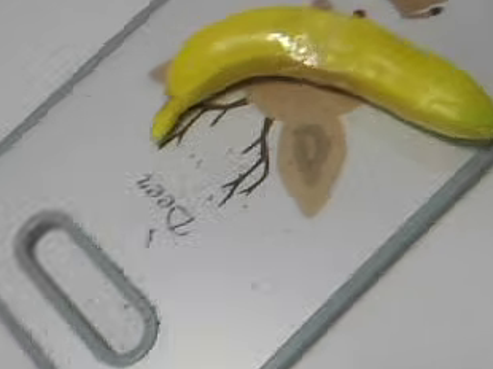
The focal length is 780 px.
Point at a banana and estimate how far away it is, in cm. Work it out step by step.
Pixel: (318, 46)
Endpoints: (167, 76), (464, 73)
Span in pixels = sqrt((464 - 167)**2 + (76 - 73)**2) = 297 px
Actual span ~ 16.0 cm
Depth = focal length * actual span / span in pixels = 780 * 16.0 / 297 = 42.0 cm
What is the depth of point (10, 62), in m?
0.518
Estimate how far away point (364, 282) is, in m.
0.401
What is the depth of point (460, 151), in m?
0.411
